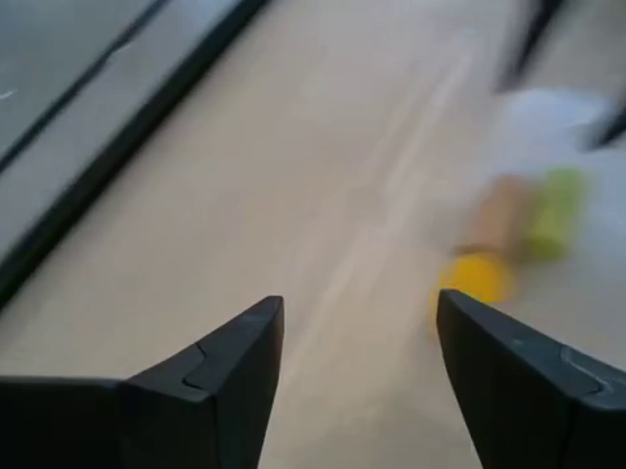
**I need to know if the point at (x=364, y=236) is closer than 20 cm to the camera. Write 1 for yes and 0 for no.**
0

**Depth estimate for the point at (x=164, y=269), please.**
About 31.3 cm

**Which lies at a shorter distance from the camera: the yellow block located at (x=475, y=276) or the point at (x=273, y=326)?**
The point at (x=273, y=326)

